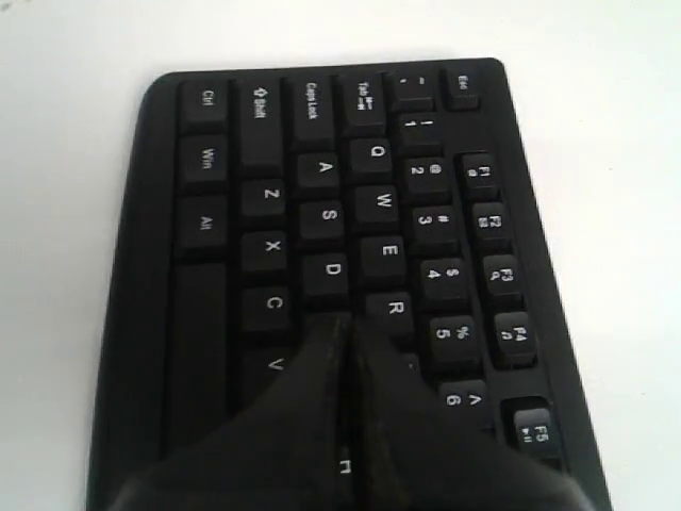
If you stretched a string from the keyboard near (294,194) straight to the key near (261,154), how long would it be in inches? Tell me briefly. The keyboard near (294,194) and the key near (261,154) are 0.7 inches apart.
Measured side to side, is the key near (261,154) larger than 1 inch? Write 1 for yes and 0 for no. 0
